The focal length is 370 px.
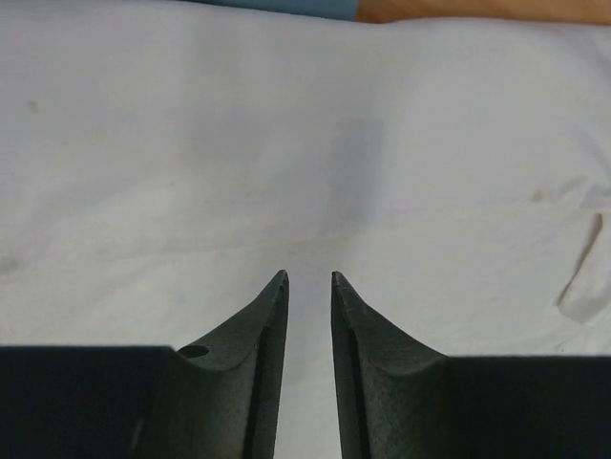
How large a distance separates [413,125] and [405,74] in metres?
0.03

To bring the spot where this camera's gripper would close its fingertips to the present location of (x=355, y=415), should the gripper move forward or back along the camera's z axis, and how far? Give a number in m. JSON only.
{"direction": "back", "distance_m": 0.084}

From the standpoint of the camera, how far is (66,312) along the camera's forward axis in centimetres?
20.0

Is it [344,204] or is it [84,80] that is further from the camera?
[344,204]

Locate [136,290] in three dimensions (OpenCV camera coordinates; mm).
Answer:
(-98, 32, 205)

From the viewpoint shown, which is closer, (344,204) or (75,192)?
(75,192)

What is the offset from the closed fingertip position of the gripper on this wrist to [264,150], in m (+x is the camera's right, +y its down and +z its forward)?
(-0.023, -0.062, 0.040)

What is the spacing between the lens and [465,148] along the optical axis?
21.9 centimetres

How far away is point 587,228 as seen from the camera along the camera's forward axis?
10.85 inches

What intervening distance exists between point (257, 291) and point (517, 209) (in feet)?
0.60

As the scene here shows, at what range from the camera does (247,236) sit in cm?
20.8

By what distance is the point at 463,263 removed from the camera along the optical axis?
261 mm

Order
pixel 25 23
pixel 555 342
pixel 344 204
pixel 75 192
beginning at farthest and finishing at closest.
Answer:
pixel 555 342
pixel 344 204
pixel 75 192
pixel 25 23

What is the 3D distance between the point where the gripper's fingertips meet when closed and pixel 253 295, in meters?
0.09

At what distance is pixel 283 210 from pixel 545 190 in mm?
181

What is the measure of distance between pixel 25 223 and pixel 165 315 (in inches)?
3.31

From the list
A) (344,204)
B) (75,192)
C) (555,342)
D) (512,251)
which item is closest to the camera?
(75,192)

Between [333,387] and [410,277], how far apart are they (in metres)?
0.10

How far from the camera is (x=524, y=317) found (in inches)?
12.10

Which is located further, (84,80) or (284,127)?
(284,127)

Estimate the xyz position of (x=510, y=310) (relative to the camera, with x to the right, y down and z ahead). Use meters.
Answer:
(0.160, 0.063, 0.298)

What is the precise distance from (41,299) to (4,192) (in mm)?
61

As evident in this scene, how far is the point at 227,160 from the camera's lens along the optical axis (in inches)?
7.34

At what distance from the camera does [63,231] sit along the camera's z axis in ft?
0.59

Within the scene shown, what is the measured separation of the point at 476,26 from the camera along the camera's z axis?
196mm

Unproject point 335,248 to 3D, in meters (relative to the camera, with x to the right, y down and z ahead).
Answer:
(0.014, 0.010, 0.226)

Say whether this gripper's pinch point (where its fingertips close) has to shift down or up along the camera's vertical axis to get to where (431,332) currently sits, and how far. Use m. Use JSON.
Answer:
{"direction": "down", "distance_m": 0.055}
